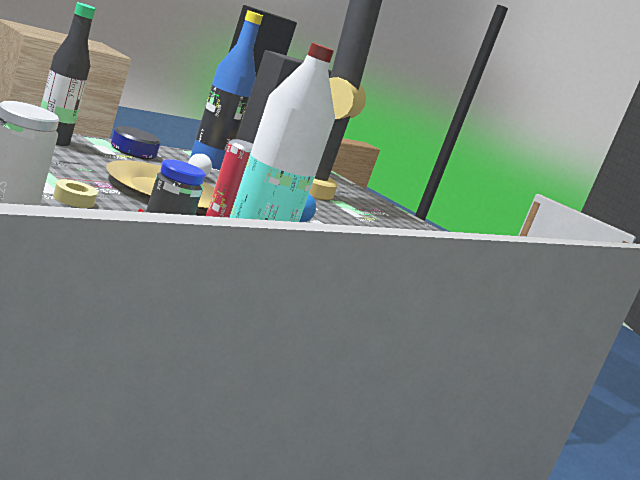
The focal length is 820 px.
1. Tell me how far into the scene point [267, 82] sits, measured from the camera. (Unit: centimeters)
roughly 297 cm
2. Tell me the distance from the camera to the jar @ [25, 151]. (Unit: centimeters)
roughly 96 cm
3. How far off is point [313, 363] from whoever took this picture (centimeters)?
roughly 89 cm
4. Who's farther from the camera here, the bottle @ [289, 143] or the can @ [135, 142]?
the can
5. Report the depth difference of point [321, 196] with respect to point [58, 76]. (Unit: centimeters)
roughly 30 cm
